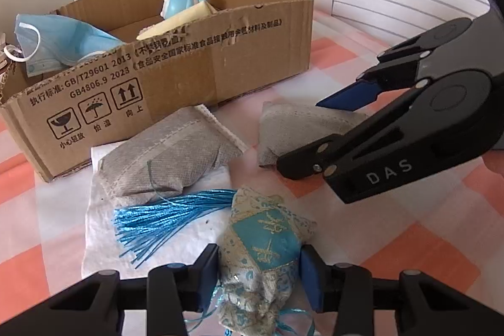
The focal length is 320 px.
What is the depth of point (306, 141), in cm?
20.5
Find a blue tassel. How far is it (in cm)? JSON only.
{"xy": [143, 229], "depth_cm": 17.2}
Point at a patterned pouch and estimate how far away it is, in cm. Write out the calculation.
Pixel: (263, 239)
Endpoints: (220, 251), (295, 279)
Span in pixels = √((295 - 220)² + (279 - 251)²) = 80 px
Physical span ≈ 3.7 cm
Depth = focal length · physical span / span in pixels = 320 · 3.7 / 80 = 14.8 cm
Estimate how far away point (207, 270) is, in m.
0.12
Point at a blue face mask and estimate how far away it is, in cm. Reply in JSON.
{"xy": [54, 43], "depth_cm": 23.7}
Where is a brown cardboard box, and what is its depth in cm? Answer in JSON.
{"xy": [256, 43], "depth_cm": 23.1}
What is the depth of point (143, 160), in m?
0.19
